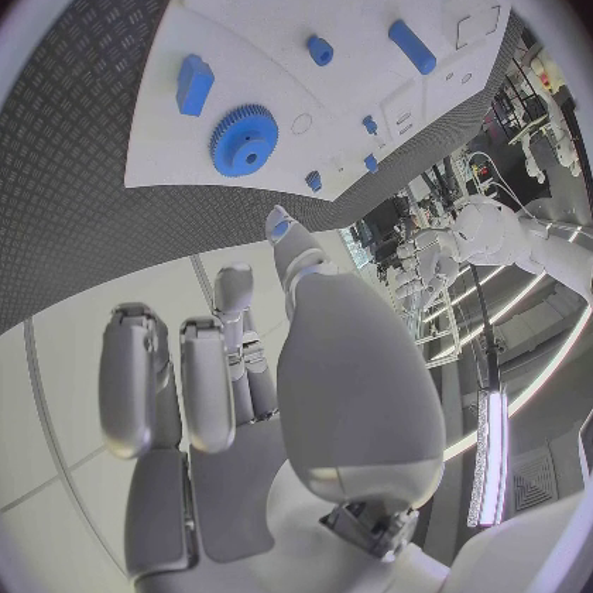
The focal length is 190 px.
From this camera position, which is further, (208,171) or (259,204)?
(259,204)

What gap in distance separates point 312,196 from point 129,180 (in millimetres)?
303

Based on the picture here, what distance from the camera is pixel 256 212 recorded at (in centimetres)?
29.8

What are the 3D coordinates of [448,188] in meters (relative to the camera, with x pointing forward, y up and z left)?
(0.620, 0.371, -0.644)

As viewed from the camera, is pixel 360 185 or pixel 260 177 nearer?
pixel 260 177

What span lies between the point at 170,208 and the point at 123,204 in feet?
0.177

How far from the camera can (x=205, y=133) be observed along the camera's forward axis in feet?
0.400

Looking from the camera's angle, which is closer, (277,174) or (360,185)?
(277,174)

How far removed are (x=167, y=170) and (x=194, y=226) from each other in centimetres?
10.4

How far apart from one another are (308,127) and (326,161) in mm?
90

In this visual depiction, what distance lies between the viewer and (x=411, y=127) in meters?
0.244

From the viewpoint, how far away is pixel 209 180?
0.173 metres

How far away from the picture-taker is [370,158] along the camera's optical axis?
295mm

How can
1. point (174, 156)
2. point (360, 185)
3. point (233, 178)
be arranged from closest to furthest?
point (174, 156), point (233, 178), point (360, 185)

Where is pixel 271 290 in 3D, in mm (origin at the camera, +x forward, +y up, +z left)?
(1246, 33, 161)

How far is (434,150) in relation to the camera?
1.289ft

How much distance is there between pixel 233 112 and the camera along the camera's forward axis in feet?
0.386

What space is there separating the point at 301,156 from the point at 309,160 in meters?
0.020

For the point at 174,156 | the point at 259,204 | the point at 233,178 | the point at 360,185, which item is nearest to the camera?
the point at 174,156

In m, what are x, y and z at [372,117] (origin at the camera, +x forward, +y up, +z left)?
(0.202, 0.189, -0.101)

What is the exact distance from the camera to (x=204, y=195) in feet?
0.626

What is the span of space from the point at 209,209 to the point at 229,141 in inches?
4.23

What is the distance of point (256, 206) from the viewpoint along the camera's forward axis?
283 mm
